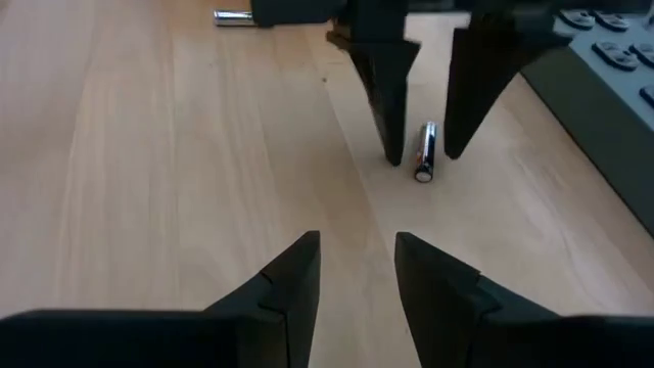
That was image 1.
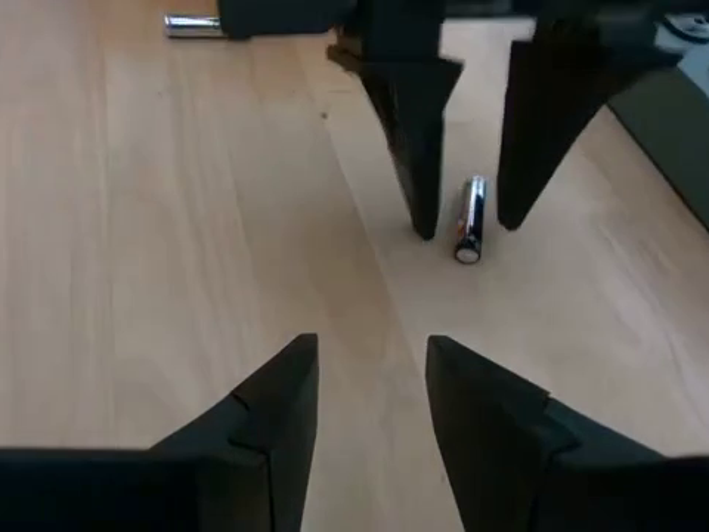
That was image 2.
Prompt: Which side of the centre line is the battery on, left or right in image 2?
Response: right

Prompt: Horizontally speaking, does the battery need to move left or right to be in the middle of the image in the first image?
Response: left

